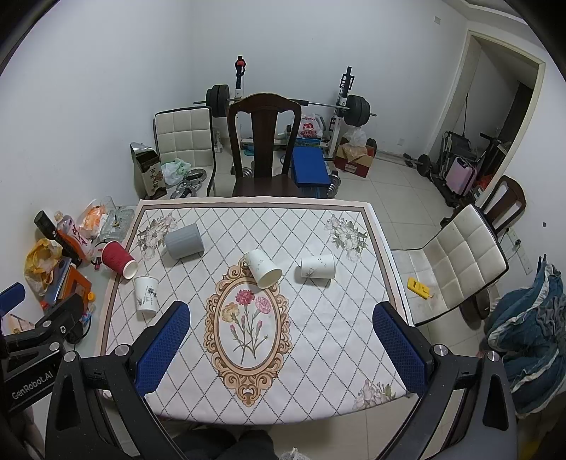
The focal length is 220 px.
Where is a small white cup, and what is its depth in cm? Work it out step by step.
Pixel: (264, 270)
Endpoints: (254, 250), (273, 284)
Span in the image = sqrt((273 - 254)^2 + (284 - 250)^2) = 39 px
Physical span ≈ 10.4 cm
Distance = focal length * physical span / span in the image = 220 * 10.4 / 39 = 58.7 cm
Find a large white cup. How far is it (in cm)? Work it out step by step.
Pixel: (319, 265)
Endpoints: (300, 266), (335, 266)
Span in the image = 335 - 300 = 35 px
Physical span ≈ 9.1 cm
Distance = focal length * physical span / span in the image = 220 * 9.1 / 35 = 57.2 cm
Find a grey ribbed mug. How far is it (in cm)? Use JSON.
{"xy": [183, 241], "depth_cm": 55.9}
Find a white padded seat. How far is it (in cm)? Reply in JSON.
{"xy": [183, 131], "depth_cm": 120.8}
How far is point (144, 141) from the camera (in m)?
1.064
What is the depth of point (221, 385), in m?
0.413
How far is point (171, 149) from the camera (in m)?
1.277
